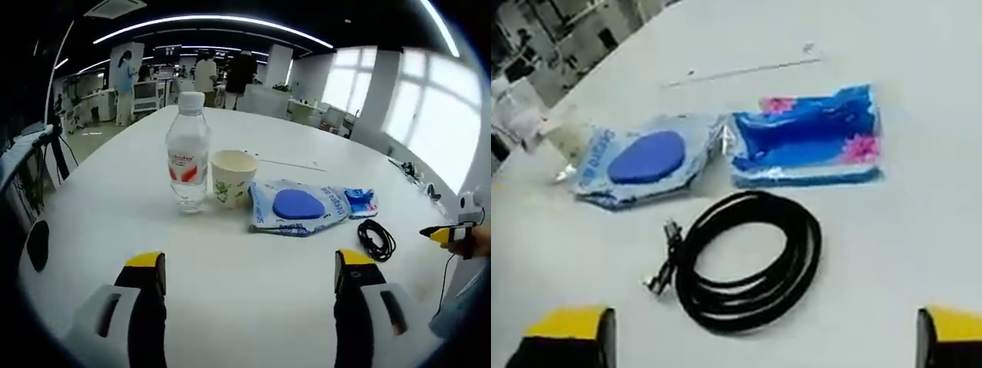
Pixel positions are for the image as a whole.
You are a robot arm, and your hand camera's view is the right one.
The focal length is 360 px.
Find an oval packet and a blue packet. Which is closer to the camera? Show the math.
Oval packet: at (645, 162), depth ≈ 38.2 cm
Blue packet: at (807, 139), depth ≈ 30.2 cm
Comparison: 30.2 < 38.2
Closer to the camera: blue packet
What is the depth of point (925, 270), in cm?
18.4
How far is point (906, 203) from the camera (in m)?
0.225
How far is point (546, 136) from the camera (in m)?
0.424
